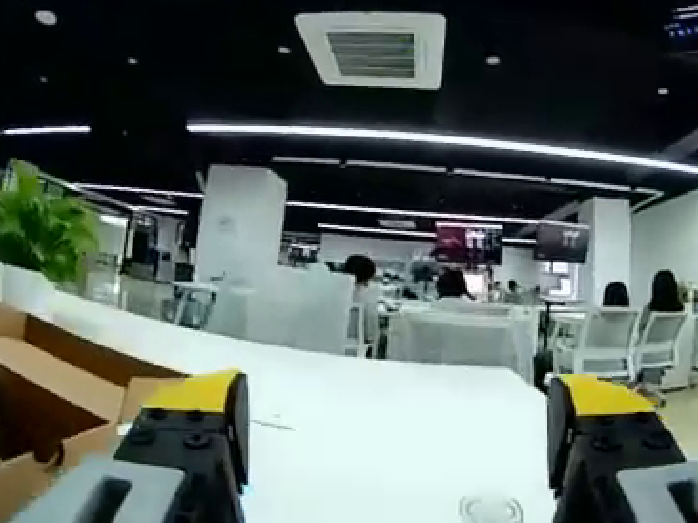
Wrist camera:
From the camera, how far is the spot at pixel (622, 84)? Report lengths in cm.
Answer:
Approx. 248.5 centimetres
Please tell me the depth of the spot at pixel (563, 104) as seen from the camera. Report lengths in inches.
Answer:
Approx. 116.2 inches
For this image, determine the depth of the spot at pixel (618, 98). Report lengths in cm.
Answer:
Approx. 267.1 centimetres
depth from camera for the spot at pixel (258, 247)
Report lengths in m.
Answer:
Approx. 5.106 metres
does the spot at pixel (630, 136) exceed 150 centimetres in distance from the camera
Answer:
Yes
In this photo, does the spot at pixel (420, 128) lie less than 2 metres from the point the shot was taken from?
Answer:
No
